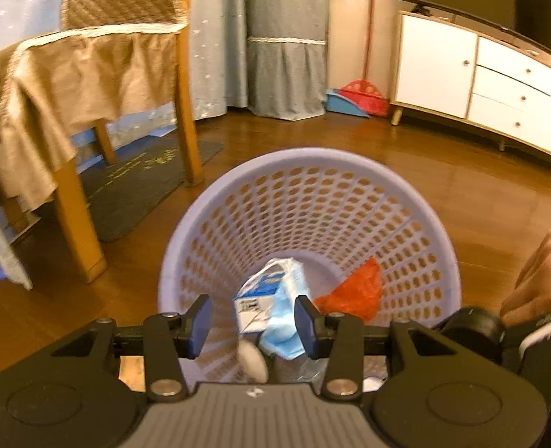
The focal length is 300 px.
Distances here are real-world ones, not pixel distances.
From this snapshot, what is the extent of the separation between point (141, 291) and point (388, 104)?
146.6 cm

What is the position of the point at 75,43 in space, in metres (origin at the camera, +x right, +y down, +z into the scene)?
(-0.263, -0.248, 0.282)

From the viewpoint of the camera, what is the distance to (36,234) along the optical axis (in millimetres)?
572

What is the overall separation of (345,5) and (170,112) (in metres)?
1.11

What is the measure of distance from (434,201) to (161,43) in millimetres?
774

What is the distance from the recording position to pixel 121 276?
1.613 ft

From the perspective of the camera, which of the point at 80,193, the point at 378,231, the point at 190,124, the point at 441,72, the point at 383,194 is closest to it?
the point at 383,194

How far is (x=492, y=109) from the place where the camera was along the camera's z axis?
110.4cm

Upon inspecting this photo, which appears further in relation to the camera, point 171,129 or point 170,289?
point 171,129

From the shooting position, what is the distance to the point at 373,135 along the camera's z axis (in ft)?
3.92

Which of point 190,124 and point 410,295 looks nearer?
point 410,295

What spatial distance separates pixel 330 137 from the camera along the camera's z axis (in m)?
1.13

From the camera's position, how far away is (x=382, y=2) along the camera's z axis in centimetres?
120.8

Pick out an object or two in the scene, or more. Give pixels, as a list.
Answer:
- basket (222, 181)

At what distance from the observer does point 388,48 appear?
1.34m

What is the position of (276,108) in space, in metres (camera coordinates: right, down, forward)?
(0.009, -0.520, 1.296)

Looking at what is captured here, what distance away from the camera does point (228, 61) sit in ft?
4.05

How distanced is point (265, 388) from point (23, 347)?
52.3 centimetres
